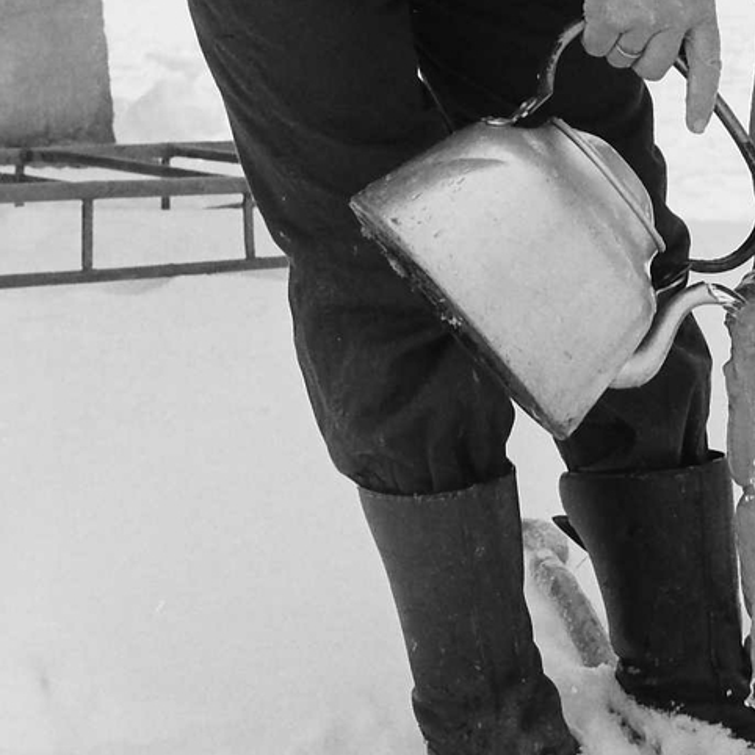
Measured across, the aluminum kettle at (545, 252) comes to 0.28 meters.
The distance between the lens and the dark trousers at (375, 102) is 2.23 meters.
